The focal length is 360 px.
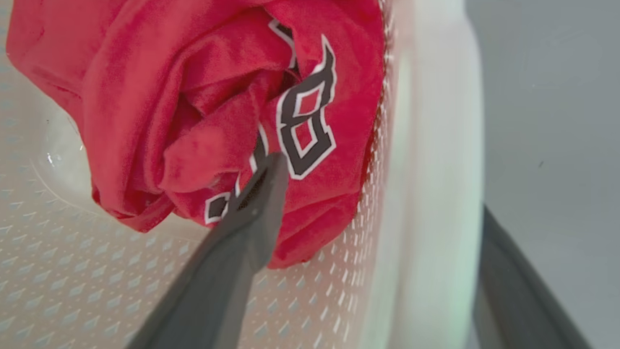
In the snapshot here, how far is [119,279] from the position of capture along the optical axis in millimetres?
247

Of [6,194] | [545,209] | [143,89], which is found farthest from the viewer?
[6,194]

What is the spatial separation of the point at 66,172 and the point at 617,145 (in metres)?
0.389

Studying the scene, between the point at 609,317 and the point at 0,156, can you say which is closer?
the point at 609,317

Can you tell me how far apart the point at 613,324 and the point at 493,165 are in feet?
0.445

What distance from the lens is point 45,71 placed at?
0.551 feet

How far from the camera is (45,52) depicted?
0.544ft

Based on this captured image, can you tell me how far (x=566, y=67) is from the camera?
7.17 inches

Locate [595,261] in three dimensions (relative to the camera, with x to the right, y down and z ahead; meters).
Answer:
(0.179, 0.056, 0.210)

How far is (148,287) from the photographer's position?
24.0 centimetres

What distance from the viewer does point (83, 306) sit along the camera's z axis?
0.751 ft

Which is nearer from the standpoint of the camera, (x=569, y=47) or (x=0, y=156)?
(x=569, y=47)

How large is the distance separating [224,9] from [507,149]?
0.173m

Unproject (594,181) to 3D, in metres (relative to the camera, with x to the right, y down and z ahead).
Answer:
(0.169, 0.005, 0.197)

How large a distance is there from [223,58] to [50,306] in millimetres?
184

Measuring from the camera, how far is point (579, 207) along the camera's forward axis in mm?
203

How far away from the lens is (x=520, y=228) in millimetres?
216

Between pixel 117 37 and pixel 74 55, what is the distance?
0.095ft

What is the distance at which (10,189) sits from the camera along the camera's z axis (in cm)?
28.7

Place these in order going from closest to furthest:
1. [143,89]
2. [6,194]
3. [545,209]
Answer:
1. [143,89]
2. [545,209]
3. [6,194]

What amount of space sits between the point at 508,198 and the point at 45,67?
25.3cm

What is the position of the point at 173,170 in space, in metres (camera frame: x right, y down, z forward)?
(-0.059, -0.002, 0.164)

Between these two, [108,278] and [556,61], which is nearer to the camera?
[556,61]
